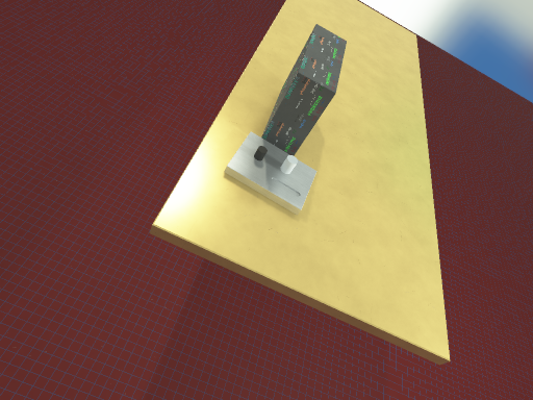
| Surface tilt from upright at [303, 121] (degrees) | 0° |
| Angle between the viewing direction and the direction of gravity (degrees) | 44° |
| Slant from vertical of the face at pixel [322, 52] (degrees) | 90° |
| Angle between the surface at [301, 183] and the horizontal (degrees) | 0° |
